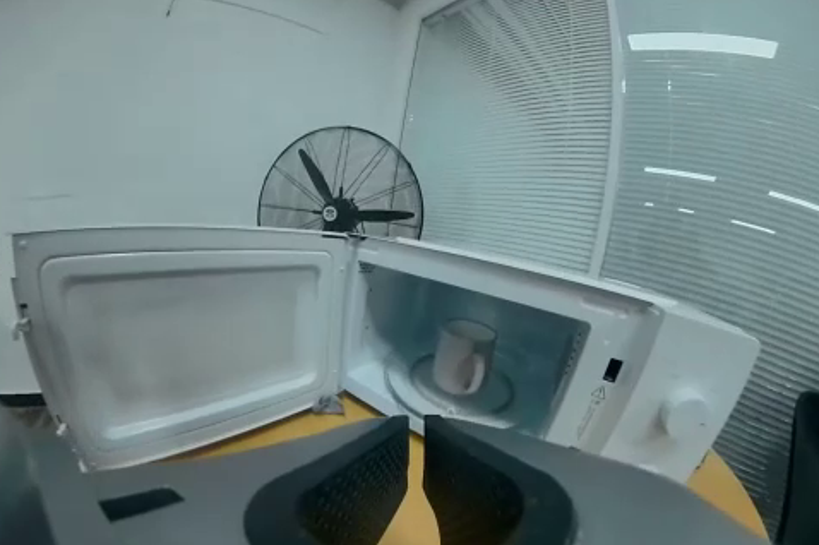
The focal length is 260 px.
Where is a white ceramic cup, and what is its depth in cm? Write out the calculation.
Pixel: (465, 350)
Edge pixels: (435, 352), (491, 363)
Apparent span = √((491 - 435)² + (363 - 352)²) = 57 px
Physical span ≈ 7.9 cm
Depth = focal length × physical span / apparent span = 260 × 7.9 / 57 = 36.0 cm
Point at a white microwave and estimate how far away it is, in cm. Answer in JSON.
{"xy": [235, 323], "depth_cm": 24.5}
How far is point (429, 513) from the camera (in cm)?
22.5
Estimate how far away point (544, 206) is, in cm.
81.7
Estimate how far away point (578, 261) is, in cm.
74.7
